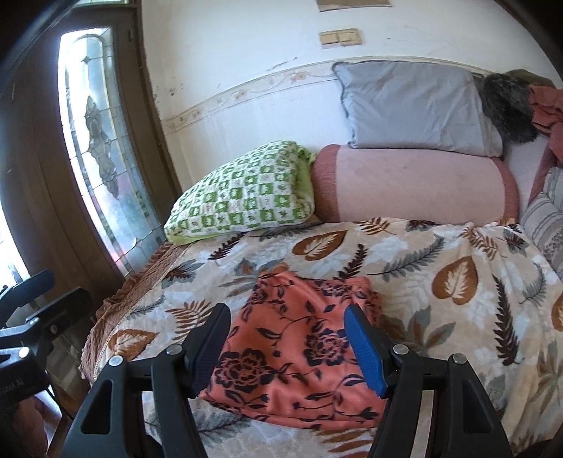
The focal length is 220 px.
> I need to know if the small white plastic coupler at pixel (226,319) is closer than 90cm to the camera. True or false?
I don't see the small white plastic coupler anywhere in the frame.
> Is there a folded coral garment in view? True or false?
true
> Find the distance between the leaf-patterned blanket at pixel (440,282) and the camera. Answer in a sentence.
Seen from the camera, the leaf-patterned blanket at pixel (440,282) lies at a depth of 36.8cm.
